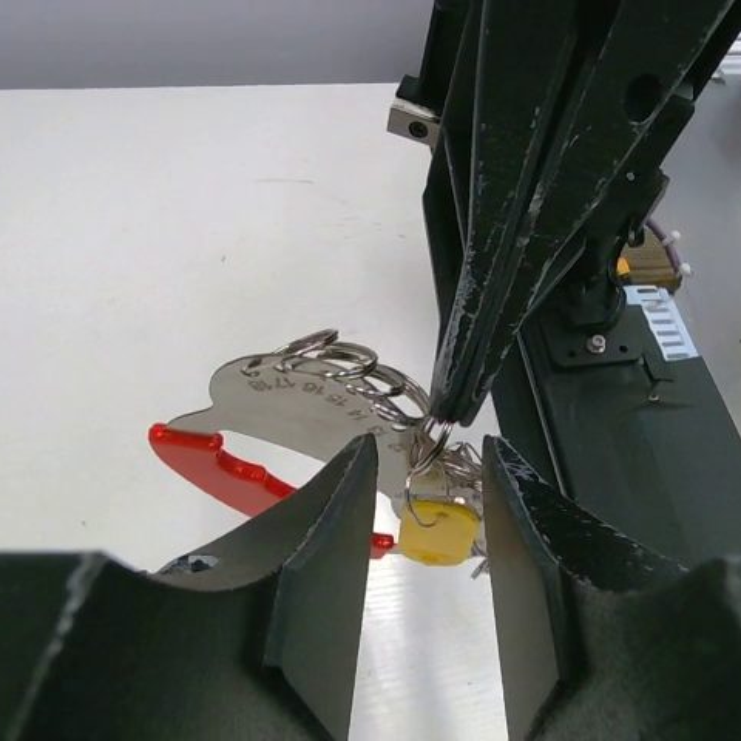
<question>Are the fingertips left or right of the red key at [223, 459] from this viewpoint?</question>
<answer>right</answer>
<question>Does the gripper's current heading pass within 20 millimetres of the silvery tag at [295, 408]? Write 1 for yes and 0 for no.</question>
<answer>0</answer>
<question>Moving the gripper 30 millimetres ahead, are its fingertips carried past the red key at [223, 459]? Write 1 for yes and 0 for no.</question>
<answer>1</answer>
